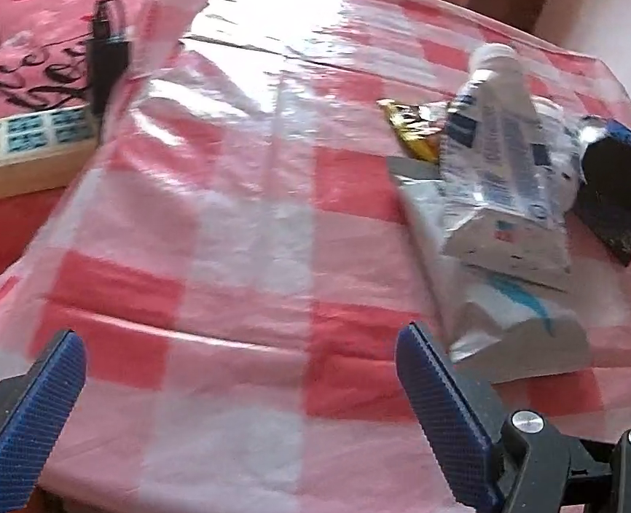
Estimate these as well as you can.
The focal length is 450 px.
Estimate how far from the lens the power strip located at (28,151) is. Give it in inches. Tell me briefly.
Estimated at 11.1 inches.
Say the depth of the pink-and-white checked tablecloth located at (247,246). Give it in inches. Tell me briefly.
8.3 inches from the camera.
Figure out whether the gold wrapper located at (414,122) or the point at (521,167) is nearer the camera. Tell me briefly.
The point at (521,167) is closer to the camera.
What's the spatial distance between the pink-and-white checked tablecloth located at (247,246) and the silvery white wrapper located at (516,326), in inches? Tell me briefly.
They're about 5.2 inches apart.
